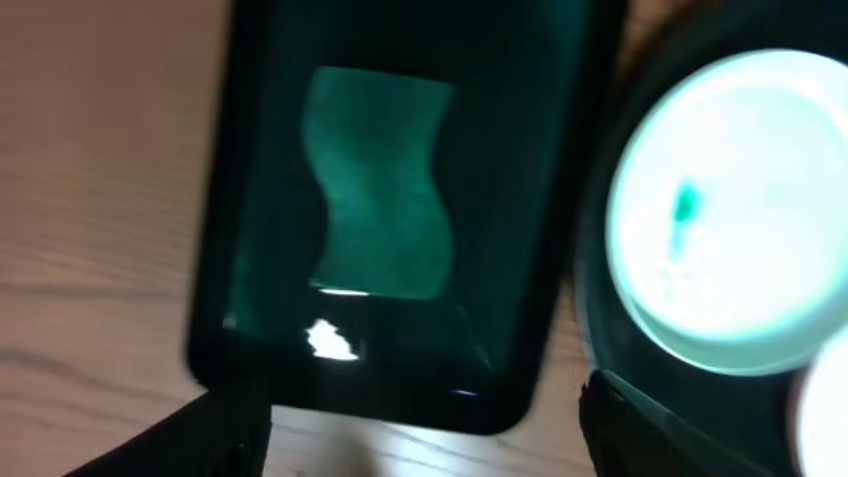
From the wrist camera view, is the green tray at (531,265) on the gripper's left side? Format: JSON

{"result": false}

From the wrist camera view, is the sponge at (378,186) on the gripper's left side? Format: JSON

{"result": true}

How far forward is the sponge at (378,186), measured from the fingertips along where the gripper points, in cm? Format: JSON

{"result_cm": 16.3}

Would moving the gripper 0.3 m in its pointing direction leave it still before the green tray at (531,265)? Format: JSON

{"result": false}

